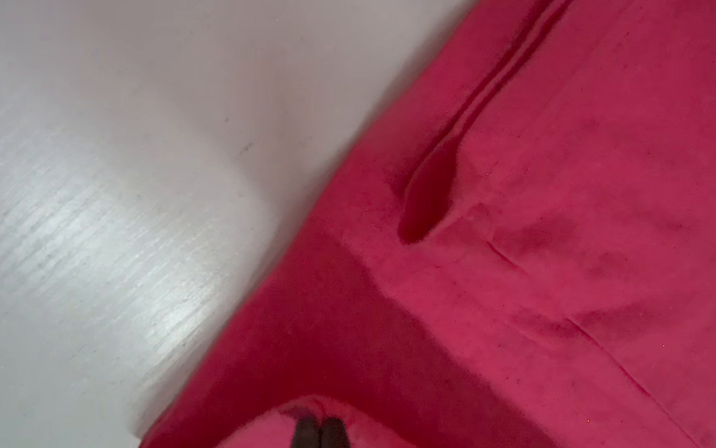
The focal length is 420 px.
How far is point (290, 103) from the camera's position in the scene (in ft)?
0.358

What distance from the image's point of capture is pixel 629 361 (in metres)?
0.179

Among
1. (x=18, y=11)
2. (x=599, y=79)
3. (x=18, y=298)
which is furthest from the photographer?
(x=599, y=79)

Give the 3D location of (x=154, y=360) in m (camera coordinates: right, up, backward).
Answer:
(-0.064, -0.039, -0.125)

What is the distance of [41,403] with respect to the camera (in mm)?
119

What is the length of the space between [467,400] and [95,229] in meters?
0.140

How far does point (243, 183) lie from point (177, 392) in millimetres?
70

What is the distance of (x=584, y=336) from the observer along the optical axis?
16.6 cm

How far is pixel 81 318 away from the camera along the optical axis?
11.3 centimetres

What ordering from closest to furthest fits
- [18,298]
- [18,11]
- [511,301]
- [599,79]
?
[18,11] → [18,298] → [599,79] → [511,301]

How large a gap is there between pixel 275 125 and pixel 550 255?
98 millimetres

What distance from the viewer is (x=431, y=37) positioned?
11.4 cm

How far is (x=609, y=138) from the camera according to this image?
0.138 meters

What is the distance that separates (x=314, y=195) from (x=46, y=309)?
82 mm

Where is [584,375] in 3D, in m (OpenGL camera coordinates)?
(0.087, -0.055, -0.176)

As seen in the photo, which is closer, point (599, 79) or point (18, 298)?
point (18, 298)

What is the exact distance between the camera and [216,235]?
0.117m

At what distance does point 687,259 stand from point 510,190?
83 millimetres

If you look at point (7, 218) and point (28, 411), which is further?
point (28, 411)

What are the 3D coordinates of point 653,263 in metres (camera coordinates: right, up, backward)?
(0.104, -0.013, -0.162)

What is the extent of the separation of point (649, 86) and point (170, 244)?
0.489 ft

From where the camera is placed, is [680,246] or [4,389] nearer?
[4,389]

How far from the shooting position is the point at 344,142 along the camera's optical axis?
118 mm
